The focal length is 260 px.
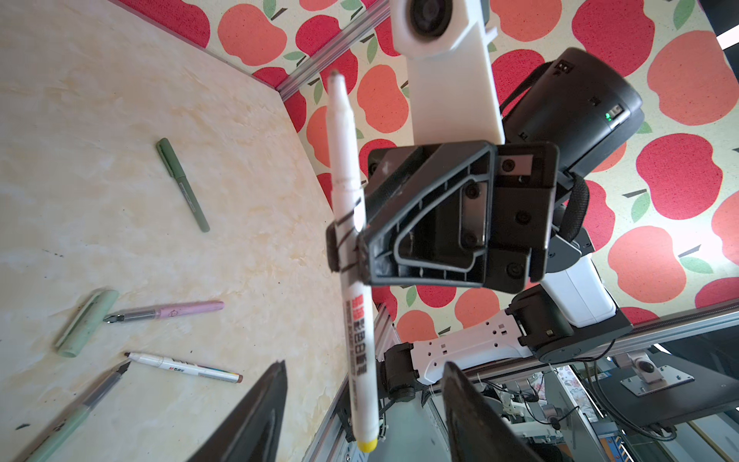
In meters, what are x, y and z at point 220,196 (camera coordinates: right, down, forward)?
(-0.239, -0.045, 0.432)

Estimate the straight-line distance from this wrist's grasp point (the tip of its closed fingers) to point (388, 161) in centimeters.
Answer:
8.8

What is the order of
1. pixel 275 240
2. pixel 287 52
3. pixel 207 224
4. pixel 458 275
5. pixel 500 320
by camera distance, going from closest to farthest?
pixel 458 275 < pixel 207 224 < pixel 500 320 < pixel 275 240 < pixel 287 52

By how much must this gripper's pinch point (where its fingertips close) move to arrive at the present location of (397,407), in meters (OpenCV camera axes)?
(0.087, 0.382, 0.564)

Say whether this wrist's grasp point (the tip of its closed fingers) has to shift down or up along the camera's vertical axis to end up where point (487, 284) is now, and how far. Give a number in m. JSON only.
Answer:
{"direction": "up", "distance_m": 0.023}

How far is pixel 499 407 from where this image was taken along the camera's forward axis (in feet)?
4.098

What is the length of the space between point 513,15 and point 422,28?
0.752 meters

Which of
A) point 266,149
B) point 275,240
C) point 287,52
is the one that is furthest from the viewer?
point 287,52

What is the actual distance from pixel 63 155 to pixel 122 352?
0.662 ft

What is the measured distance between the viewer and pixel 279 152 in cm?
65.5

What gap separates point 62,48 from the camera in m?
0.311

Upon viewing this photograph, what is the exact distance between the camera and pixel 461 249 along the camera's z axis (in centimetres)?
12.1

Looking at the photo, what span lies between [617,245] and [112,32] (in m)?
1.088

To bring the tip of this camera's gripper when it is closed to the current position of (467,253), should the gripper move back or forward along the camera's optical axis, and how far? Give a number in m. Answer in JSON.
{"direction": "forward", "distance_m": 0.026}

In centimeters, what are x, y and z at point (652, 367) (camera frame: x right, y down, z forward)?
(71.1, 32.6, 63.7)

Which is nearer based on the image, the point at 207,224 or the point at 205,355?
the point at 205,355

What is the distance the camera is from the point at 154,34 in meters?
0.449

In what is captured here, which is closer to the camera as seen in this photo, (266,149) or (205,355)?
(205,355)

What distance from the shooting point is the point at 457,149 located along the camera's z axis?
0.116m

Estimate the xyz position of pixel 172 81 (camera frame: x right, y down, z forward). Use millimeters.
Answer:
(-327, -230, 443)

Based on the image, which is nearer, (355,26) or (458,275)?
(458,275)

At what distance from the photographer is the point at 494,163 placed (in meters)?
0.123

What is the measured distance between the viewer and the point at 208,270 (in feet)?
1.188

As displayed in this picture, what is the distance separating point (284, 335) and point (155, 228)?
0.788 feet

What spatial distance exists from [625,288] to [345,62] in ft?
3.133

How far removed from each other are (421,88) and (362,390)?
0.438ft

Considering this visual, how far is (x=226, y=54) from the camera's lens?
2.081ft
